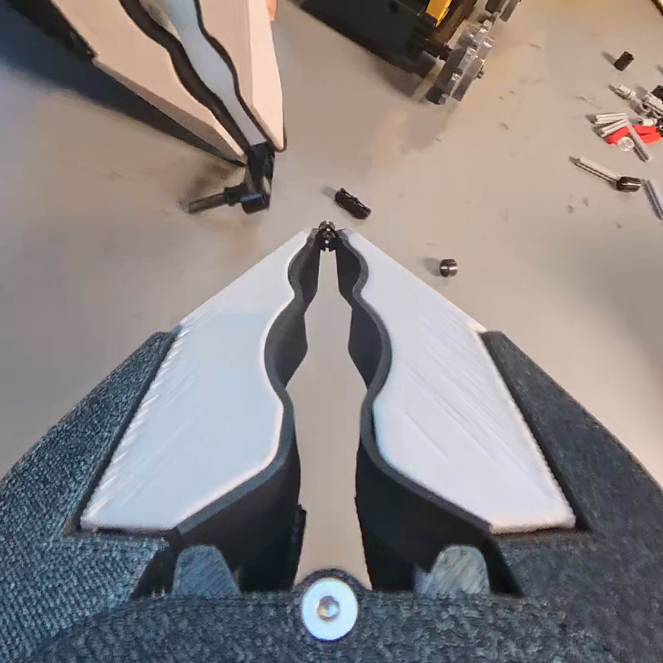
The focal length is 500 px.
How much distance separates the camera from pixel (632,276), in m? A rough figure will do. Around 0.23 m.
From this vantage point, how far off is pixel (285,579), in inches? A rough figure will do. Its depth is about 6 in.
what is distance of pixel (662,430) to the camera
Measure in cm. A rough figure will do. Estimated at 21 cm.
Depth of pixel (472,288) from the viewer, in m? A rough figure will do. Somewhere near 0.21 m.
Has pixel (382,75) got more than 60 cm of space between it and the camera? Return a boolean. False
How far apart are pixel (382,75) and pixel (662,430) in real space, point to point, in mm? Around 201 mm.
